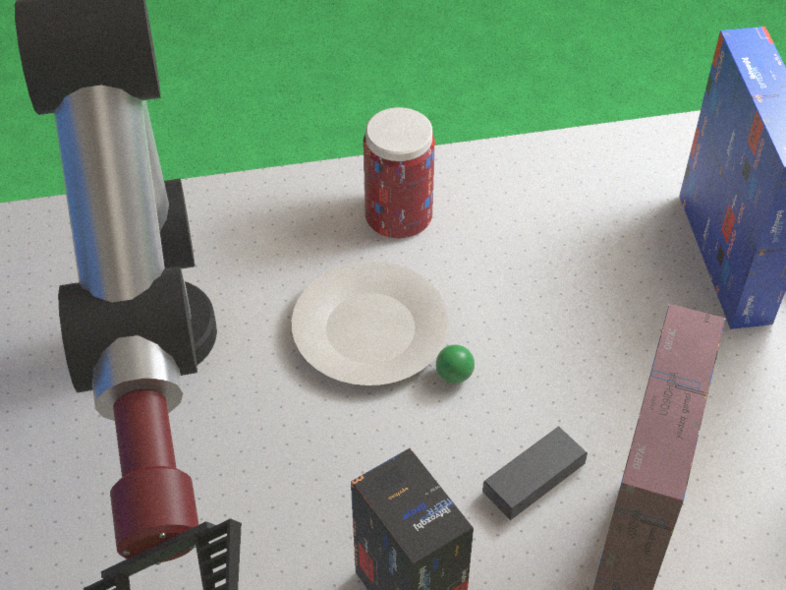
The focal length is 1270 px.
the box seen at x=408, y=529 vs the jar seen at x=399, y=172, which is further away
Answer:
The jar.
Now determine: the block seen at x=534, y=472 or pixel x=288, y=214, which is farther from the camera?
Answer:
Pixel x=288, y=214.
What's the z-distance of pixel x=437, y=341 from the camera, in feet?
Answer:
About 4.6 feet.
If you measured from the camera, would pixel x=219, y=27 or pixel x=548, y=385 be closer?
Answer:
Pixel x=548, y=385.
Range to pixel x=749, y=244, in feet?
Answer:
About 4.5 feet.
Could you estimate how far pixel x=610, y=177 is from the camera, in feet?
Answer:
About 5.2 feet.
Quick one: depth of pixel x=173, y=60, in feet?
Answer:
About 10.3 feet.
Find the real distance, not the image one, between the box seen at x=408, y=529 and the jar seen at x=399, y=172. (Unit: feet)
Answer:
About 1.6 feet.
